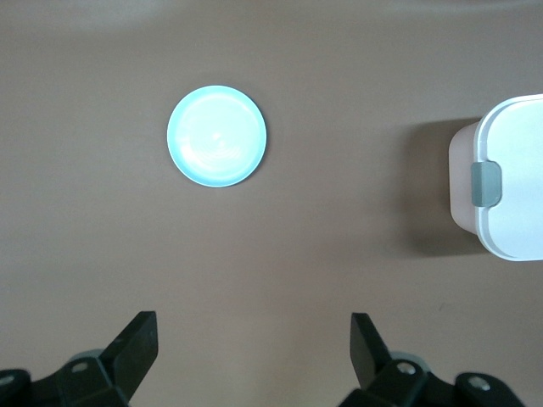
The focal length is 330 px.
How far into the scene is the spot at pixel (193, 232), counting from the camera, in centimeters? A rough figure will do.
65 centimetres.
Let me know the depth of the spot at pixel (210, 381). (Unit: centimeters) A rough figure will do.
68 centimetres.
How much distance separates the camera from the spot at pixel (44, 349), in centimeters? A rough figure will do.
69 centimetres.
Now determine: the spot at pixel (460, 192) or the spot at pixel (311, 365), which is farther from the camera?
The spot at pixel (311, 365).
